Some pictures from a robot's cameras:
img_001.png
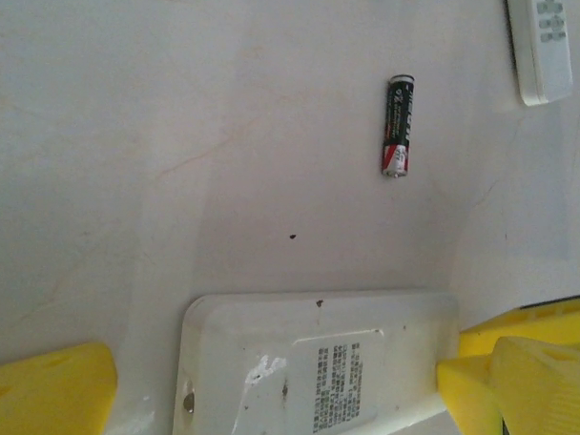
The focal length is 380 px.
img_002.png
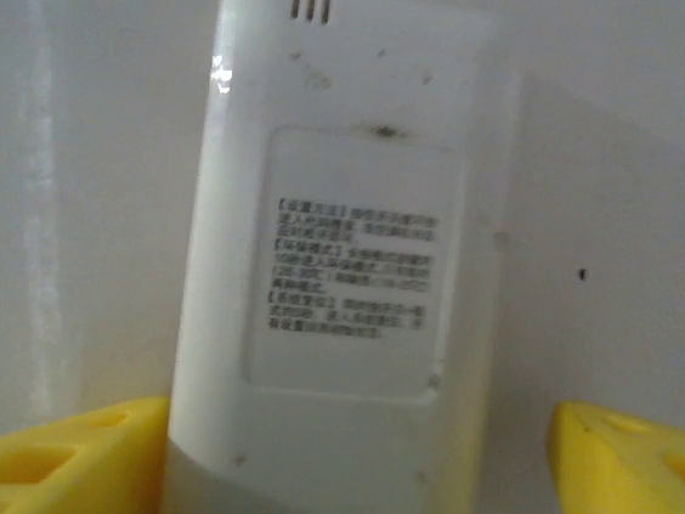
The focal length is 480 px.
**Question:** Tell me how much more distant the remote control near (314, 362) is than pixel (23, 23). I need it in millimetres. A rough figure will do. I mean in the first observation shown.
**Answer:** Approx. 29 mm

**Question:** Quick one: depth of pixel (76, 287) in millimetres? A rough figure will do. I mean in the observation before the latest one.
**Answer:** Approx. 92 mm

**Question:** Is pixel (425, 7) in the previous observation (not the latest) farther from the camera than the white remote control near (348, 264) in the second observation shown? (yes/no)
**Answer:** Yes

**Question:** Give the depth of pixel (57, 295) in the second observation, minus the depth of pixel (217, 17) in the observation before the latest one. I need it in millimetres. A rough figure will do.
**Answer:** -23 mm

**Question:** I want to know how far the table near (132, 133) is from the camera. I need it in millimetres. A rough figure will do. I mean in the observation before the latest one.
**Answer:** Approx. 100 mm

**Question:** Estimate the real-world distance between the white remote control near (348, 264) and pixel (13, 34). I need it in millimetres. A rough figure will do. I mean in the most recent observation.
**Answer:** Approx. 72 mm

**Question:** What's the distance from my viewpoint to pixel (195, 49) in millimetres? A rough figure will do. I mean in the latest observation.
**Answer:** Approx. 88 mm

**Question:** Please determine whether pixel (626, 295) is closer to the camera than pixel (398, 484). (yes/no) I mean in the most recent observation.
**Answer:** No

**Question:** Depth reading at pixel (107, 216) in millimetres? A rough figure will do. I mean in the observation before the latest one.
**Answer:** Approx. 96 mm

